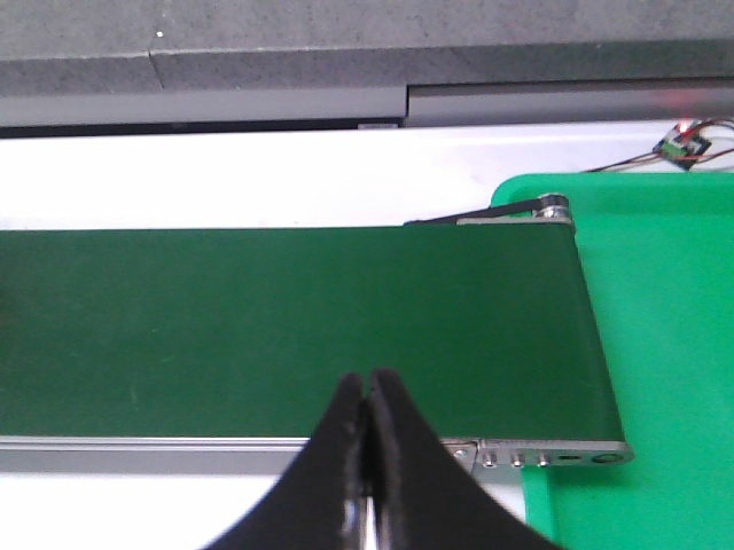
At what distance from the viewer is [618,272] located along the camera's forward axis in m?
0.436

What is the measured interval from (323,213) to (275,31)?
6.35 inches

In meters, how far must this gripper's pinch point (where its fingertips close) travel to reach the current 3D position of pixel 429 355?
0.219

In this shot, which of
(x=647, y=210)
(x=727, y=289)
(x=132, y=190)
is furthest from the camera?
(x=132, y=190)

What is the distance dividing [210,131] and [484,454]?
0.410 meters

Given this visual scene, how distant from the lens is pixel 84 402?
12.78 inches

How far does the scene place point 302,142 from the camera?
542mm

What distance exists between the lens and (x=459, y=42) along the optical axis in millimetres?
467

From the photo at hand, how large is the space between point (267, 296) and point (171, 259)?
7.5 centimetres

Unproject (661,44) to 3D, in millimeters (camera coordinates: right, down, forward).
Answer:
(239, -175, 458)

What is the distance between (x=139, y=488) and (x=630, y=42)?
0.489 m

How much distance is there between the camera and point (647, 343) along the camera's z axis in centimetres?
40.0

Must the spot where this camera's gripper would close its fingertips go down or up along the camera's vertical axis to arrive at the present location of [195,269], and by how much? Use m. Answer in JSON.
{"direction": "up", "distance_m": 0.027}

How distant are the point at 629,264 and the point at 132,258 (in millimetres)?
366

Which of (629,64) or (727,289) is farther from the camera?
(629,64)

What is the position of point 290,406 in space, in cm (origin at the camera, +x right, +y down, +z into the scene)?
(-4.1, 8.1, 31.7)

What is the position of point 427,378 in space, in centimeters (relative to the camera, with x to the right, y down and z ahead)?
(3.7, 6.7, 32.3)

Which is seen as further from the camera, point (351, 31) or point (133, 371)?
point (351, 31)

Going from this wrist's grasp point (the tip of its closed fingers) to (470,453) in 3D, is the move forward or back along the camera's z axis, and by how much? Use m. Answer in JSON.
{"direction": "forward", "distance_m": 0.189}

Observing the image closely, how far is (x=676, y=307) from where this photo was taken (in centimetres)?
41.6

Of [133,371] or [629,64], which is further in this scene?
[629,64]

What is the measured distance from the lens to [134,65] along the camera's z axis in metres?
0.483

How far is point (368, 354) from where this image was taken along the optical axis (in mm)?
334

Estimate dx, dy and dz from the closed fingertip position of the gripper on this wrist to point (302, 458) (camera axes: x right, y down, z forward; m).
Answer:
(-0.012, -0.004, -0.035)

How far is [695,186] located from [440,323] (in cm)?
25.7

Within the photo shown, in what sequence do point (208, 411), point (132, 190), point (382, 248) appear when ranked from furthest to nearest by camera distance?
1. point (132, 190)
2. point (382, 248)
3. point (208, 411)

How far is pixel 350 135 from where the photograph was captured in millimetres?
545
